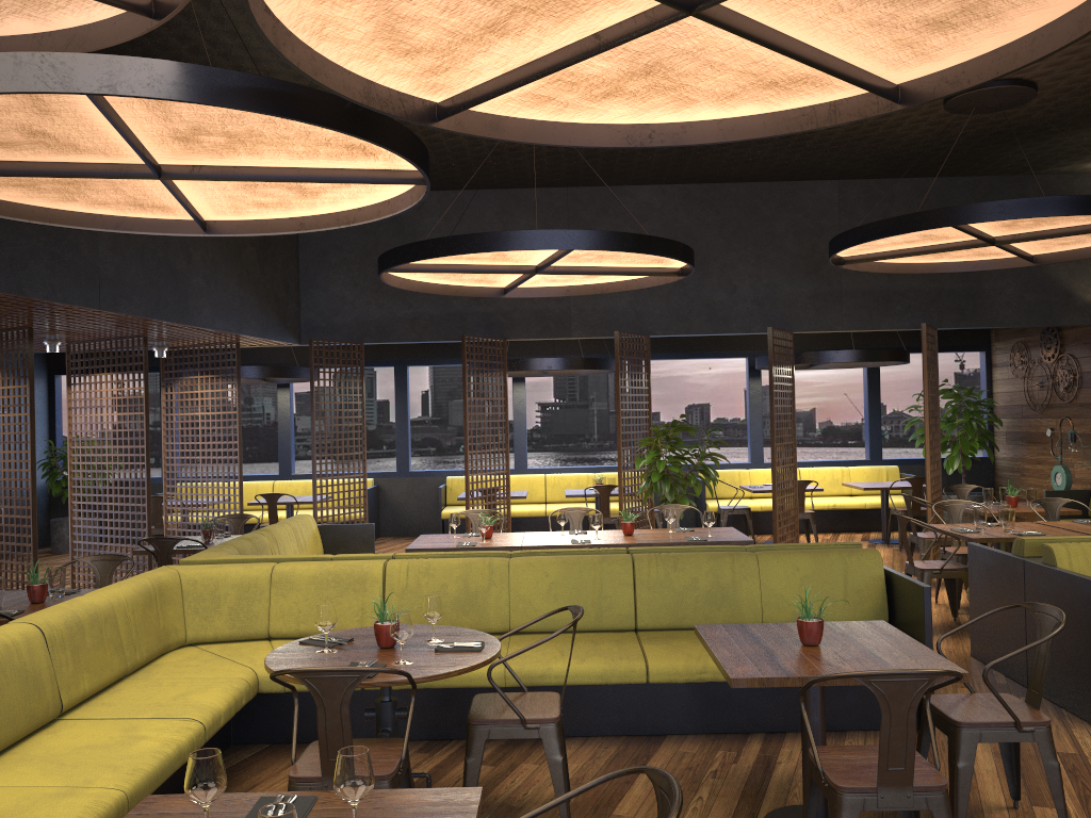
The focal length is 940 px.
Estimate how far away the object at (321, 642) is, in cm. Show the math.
Edge pixels: (299, 641), (352, 642)
Physical size ≈ 24.0 cm
Size in the image = √((352 - 299)² + (642 - 641)²) = 53 px
Depth = focal length × physical size / size in the image = 940 × 24.0 / 53 = 425.7 cm
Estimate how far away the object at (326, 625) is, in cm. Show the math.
Edge pixels: (326, 603), (326, 654)
Physical size ≈ 22.1 cm
Size in the image = 654 - 603 = 51 px
Depth = focal length × physical size / size in the image = 940 × 22.1 / 51 = 407.3 cm
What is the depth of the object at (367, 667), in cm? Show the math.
Edge pixels: (349, 667), (386, 664)
Physical size ≈ 14.7 cm
Size in the image = √((386 - 349)² + (667 - 664)²) = 37 px
Depth = focal length × physical size / size in the image = 940 × 14.7 / 37 = 373.5 cm
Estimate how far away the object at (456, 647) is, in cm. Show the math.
Edge pixels: (434, 647), (484, 646)
Physical size ≈ 21.6 cm
Size in the image = √((484 - 434)² + (647 - 646)²) = 50 px
Depth = focal length × physical size / size in the image = 940 × 21.6 / 50 = 406.1 cm
